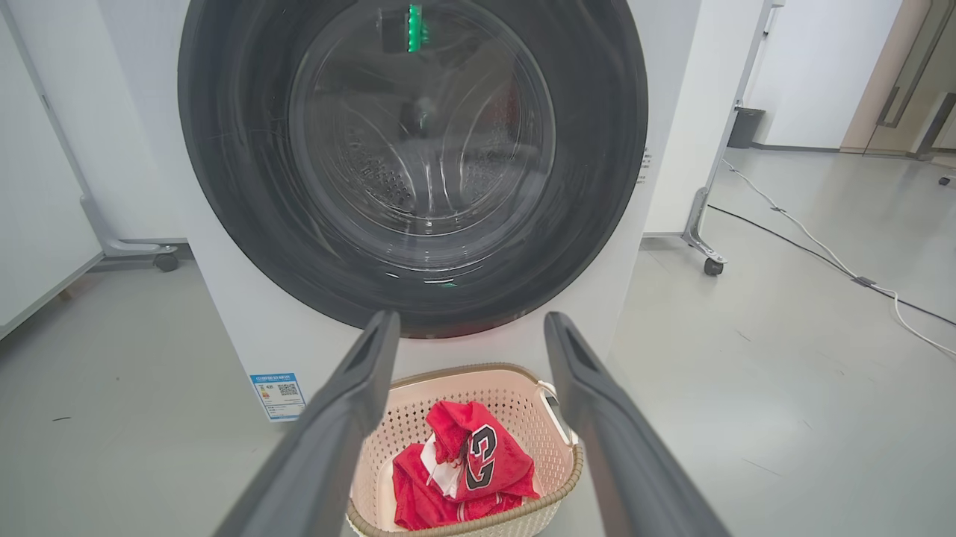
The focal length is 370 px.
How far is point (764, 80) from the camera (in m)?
2.661
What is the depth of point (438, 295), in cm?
46.1
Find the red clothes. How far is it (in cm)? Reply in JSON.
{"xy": [448, 485], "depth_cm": 45.9}
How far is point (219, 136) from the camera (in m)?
0.339
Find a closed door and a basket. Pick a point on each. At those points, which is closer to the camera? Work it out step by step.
Closed door: pixel (597, 150), depth ~ 39.0 cm
Basket: pixel (464, 374), depth ~ 55.2 cm
Compare the depths: 39.0 < 55.2
Answer: closed door
